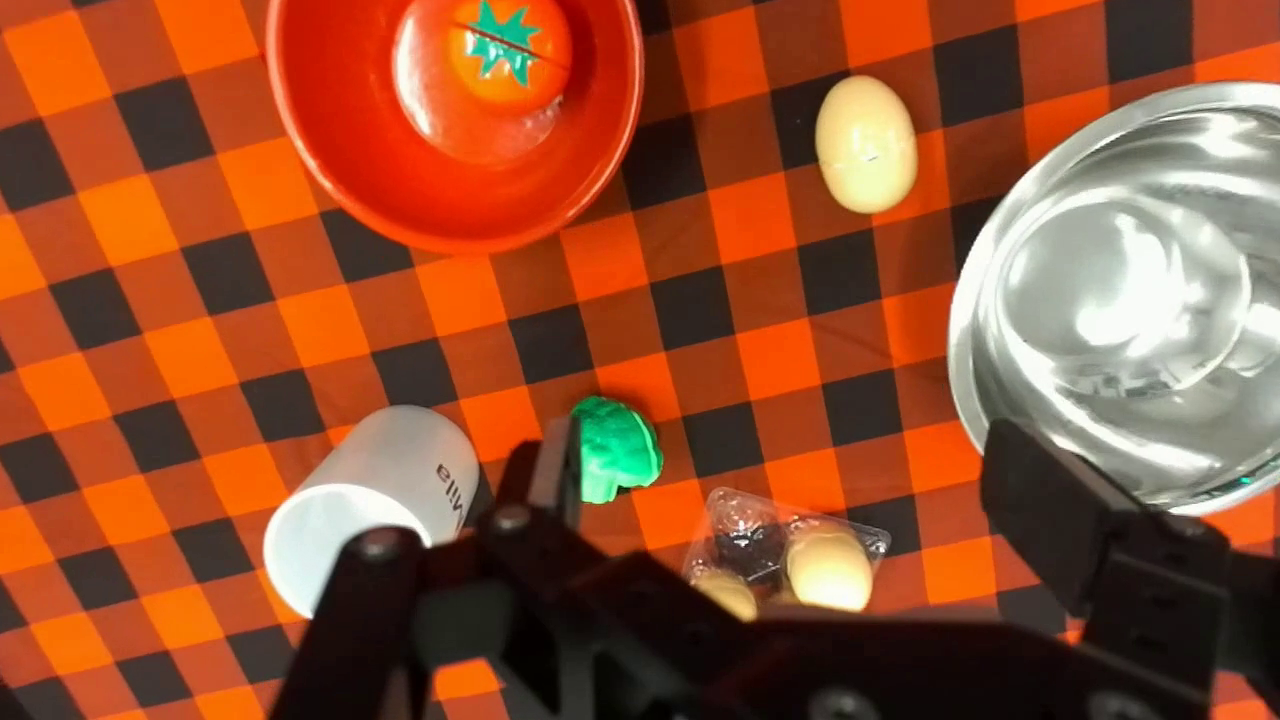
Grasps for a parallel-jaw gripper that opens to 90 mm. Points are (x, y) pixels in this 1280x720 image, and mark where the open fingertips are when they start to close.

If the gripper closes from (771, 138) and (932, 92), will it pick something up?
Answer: Yes

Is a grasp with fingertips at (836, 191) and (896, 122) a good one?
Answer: No

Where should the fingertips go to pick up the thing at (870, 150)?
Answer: [[816, 206], [918, 106]]

